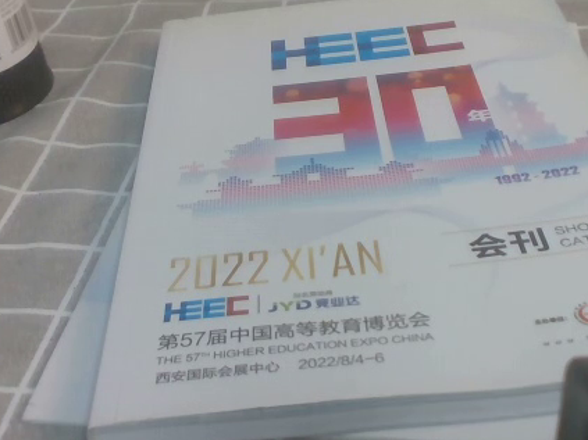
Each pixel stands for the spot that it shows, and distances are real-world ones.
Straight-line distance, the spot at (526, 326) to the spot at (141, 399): 13 cm.
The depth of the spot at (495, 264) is 30 cm.
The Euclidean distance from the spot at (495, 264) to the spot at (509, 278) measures 1 cm.
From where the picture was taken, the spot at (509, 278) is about 30 cm away.
